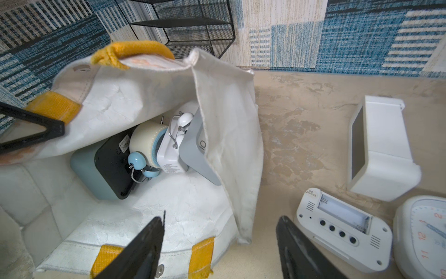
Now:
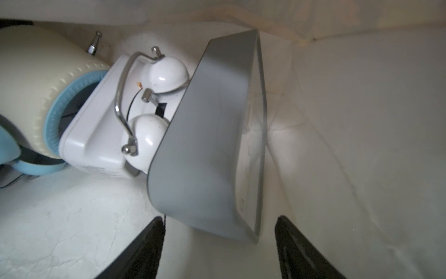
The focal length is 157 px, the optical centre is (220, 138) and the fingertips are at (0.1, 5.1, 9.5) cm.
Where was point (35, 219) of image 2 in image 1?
[152, 192]
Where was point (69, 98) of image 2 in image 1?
[157, 141]
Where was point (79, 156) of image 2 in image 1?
[163, 161]
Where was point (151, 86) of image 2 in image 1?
[180, 125]
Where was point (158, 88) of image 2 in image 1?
[183, 124]
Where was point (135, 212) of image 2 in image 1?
[186, 184]
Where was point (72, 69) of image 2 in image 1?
[156, 130]
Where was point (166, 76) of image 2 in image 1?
[185, 119]
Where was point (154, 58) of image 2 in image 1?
[180, 115]
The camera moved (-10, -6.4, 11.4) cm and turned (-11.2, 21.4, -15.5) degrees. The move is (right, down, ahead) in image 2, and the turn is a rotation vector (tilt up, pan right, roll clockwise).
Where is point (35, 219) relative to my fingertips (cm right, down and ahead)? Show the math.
Match in image 1: (152, 192)
Lens distortion: small
With the camera's turn undone = (152, 192) rotated by (11.2, -21.4, 15.5) degrees = (58, 136)
Parallax in y = 136 - 219 = -83 px
Pixels from centre = 136 - 138 = -2 px
Depth = (focal length × move down - pixels from centre × move ahead) / parallax = (157 × (-6.4) - (-2) × 11.4) / (-83) = (-1004.8 - (-22.8)) / (-83) = -982 / (-83) = 11.8 cm
Right of the camera ≈ -14.0 cm
Down from the camera ≈ 5.7 cm
From the fingertips = (right, down, depth) - fingertips = (-14.0, 5.7, 11.8) - (0.1, 5.1, 9.5) = (-14.1, 0.6, 2.3) cm
Would closing now pinch that exact spot? no
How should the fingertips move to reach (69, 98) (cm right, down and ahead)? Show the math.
Match in image 1: (157, 141)
Lens distortion: small, but non-square pixels can throw off triangulation
Depth ≈ 10.0 cm
Right of the camera ≈ -9.6 cm
Down from the camera ≈ -2.3 cm
From the fingertips = (right, down, depth) - fingertips = (-9.6, -2.3, 10.0) - (0.1, 5.1, 9.5) = (-9.7, -7.4, 0.5) cm
Would closing now pinch that exact spot? no
